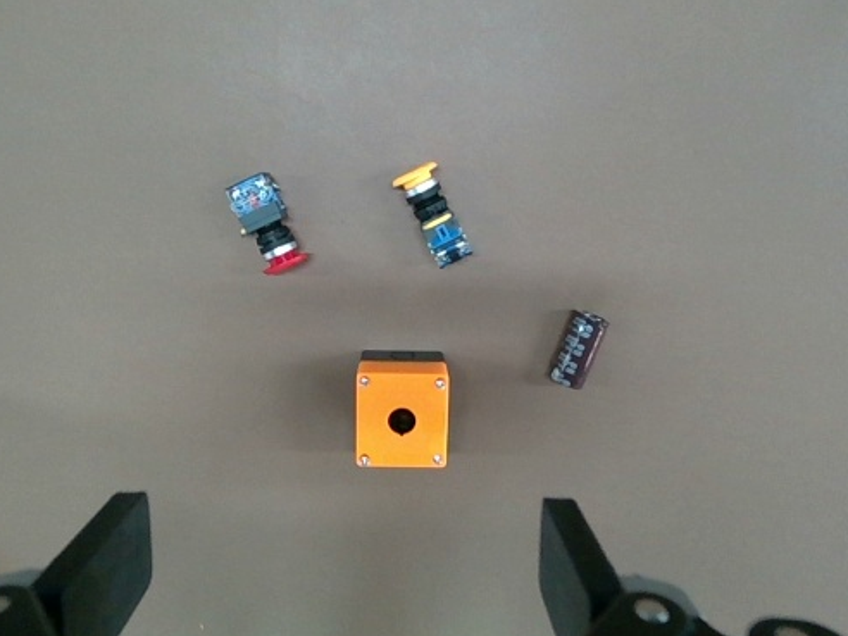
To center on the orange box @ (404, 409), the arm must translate right.
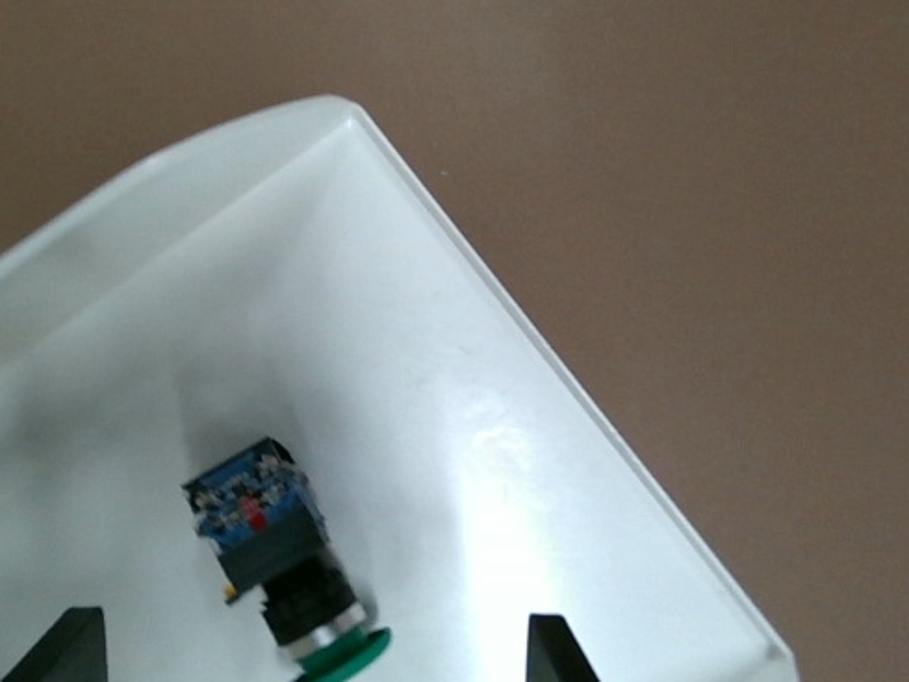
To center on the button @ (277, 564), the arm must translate left.
